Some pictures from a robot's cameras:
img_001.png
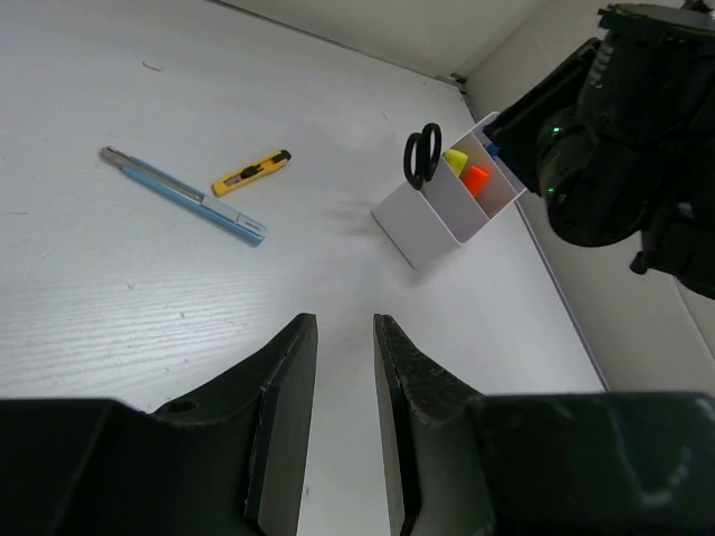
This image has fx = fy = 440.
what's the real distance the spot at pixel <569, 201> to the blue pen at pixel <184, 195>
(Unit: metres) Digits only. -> 0.290
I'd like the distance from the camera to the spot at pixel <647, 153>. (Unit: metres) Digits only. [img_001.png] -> 0.225
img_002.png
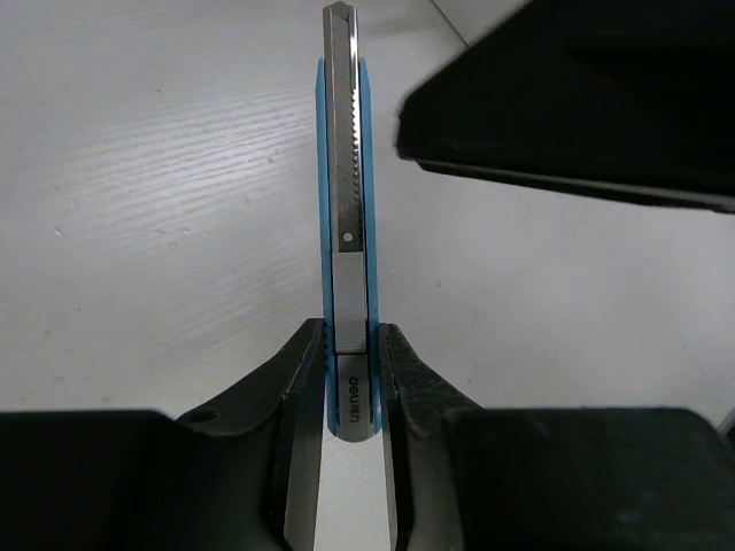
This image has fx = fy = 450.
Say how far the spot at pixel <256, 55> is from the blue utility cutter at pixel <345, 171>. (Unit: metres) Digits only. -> 0.133
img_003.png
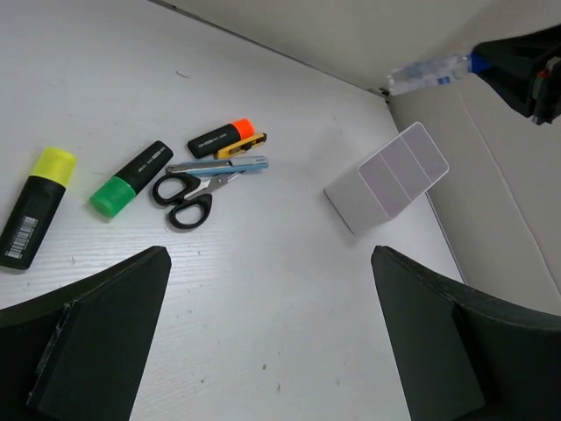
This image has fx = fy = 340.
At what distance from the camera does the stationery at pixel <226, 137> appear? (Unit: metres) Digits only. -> 0.430
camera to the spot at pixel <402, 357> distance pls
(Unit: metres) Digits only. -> 0.115
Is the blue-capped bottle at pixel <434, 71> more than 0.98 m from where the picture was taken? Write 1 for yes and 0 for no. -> 0
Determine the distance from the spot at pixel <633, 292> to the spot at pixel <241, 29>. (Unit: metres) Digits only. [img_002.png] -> 0.341
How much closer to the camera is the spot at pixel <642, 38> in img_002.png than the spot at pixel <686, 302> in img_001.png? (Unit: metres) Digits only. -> 0.584
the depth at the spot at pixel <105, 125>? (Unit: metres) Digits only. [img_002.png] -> 0.199
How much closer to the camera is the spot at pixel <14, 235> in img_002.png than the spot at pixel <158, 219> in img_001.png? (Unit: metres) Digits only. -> 0.164
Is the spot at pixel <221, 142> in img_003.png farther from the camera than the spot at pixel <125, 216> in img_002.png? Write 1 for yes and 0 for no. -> 1
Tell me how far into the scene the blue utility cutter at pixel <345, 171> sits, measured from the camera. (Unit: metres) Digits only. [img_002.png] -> 0.144
